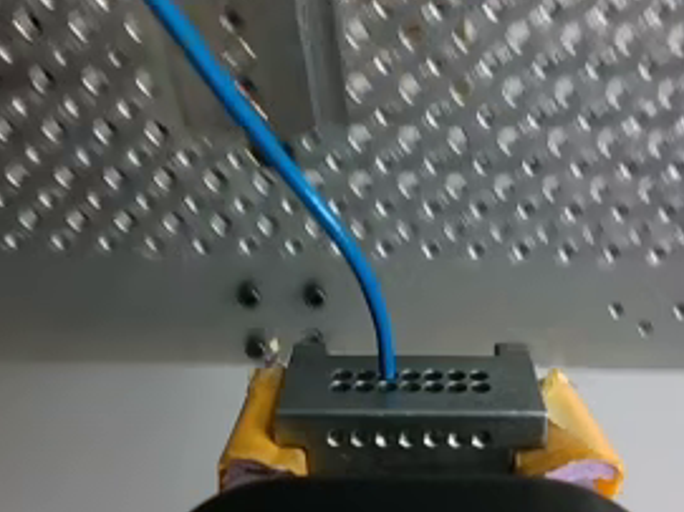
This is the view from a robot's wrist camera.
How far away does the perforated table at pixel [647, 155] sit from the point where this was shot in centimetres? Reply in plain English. That's 30.6 cm.
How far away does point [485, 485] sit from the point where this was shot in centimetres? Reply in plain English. That's 8.1 cm.
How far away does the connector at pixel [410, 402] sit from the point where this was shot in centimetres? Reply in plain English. That's 11.7 cm.
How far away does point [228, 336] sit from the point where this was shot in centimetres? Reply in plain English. That's 36.7 cm.
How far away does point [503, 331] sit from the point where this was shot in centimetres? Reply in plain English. That's 35.6 cm.
